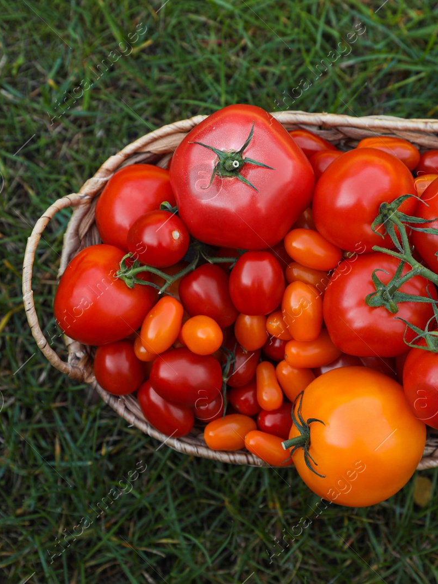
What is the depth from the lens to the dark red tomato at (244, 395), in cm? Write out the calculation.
Opposite edges: (248, 383), (254, 416)
Actual size across the view ~ 2.3 cm
Size in the image = sqrt((254 - 248)**2 + (416 - 383)**2) = 34 px
Focal length ~ 1250 px
Depth = focal length * actual size / size in the image = 1250 * 2.3 / 34 = 84.6 cm
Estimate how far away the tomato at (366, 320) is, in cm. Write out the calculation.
Opposite edges: (323, 297), (437, 297)
Actual size across the view ~ 7.1 cm
Size in the image = 437 - 323 = 114 px
Depth = focal length * actual size / size in the image = 1250 * 7.1 / 114 = 77.9 cm
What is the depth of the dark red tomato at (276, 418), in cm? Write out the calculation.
Opposite edges: (284, 402), (284, 439)
Actual size across the view ~ 2.5 cm
Size in the image = 439 - 402 = 37 px
Depth = focal length * actual size / size in the image = 1250 * 2.5 / 37 = 84.5 cm
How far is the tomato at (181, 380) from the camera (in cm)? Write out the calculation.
Opposite edges: (149, 378), (222, 379)
Actual size across the view ~ 4.8 cm
Size in the image = sqrt((222 - 149)**2 + (379 - 378)**2) = 73 px
Depth = focal length * actual size / size in the image = 1250 * 4.8 / 73 = 82.2 cm
